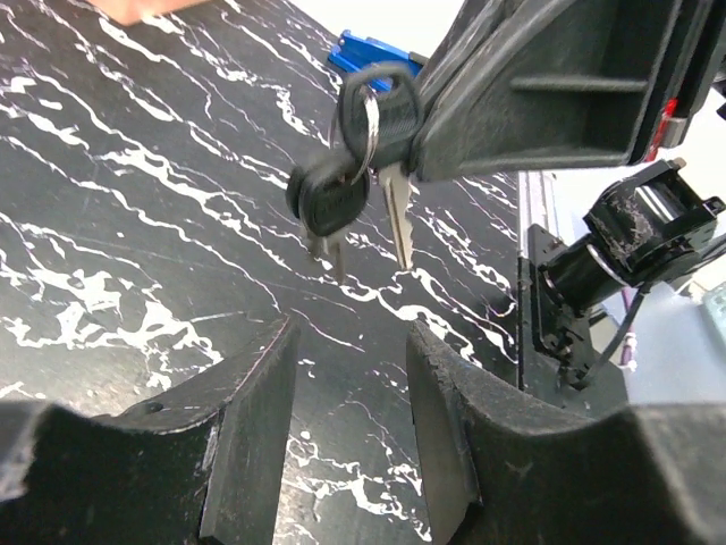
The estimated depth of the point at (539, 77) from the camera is 12.3 centimetres.
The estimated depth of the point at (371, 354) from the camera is 28.6 centimetres.
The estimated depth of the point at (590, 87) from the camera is 12.8 centimetres.
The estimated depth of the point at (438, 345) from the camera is 11.7 centimetres.
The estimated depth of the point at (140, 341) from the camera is 21.5 centimetres.
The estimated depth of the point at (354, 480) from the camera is 22.9 centimetres.
